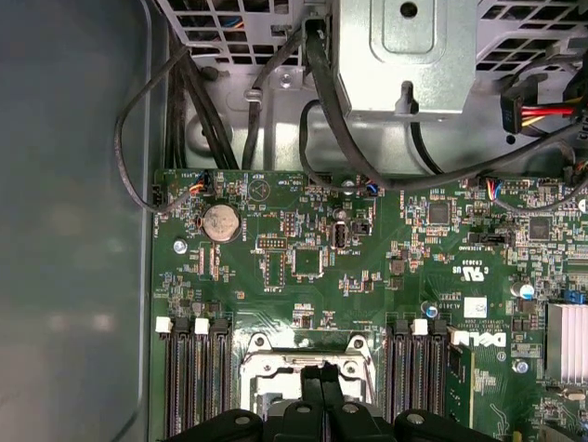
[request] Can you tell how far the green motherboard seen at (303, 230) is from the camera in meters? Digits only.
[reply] 0.209
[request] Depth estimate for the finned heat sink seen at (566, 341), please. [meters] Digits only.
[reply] 0.197
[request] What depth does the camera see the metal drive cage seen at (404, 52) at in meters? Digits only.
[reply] 0.128
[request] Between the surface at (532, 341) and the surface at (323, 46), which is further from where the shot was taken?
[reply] surface at (532, 341)
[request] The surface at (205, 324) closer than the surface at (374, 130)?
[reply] Yes
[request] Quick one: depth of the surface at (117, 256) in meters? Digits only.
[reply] 0.175
